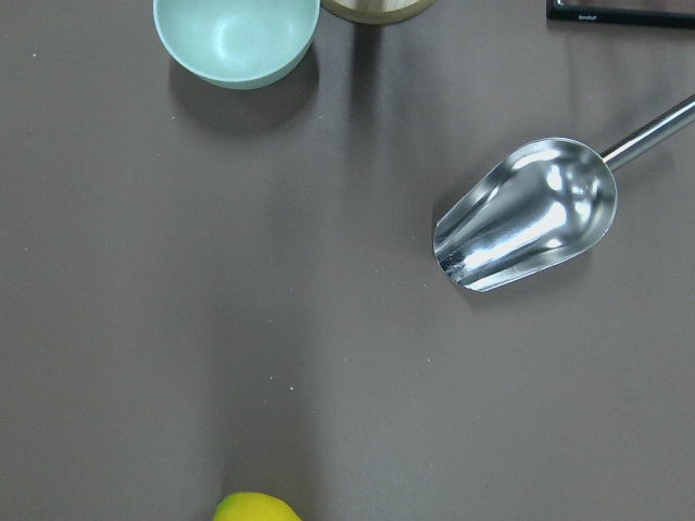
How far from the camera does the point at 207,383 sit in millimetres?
424

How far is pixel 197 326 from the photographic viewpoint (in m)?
0.430

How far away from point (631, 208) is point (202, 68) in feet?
1.270

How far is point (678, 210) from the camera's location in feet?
1.424

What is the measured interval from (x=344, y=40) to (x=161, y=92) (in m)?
0.172

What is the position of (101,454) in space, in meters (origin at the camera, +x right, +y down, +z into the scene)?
(-0.207, 0.163, 0.419)

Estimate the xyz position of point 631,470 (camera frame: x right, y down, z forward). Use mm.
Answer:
(232, 174, 411)

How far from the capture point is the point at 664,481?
41.0 cm

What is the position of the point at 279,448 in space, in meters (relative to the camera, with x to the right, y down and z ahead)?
(-0.058, 0.158, 0.418)

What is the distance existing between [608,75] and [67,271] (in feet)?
1.668

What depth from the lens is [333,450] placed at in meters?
0.417

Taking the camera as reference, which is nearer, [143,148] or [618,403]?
[618,403]

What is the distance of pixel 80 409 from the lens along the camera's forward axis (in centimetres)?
42.3

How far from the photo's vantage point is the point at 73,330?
43.1 centimetres

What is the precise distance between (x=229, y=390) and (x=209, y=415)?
1.05 inches

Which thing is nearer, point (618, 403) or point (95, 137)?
point (618, 403)

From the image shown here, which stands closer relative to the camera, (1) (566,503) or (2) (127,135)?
(1) (566,503)

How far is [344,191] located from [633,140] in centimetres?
23.5

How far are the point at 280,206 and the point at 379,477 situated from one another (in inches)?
9.55

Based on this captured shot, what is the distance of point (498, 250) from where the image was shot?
1.356 ft

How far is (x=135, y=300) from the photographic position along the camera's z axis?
1.420 feet
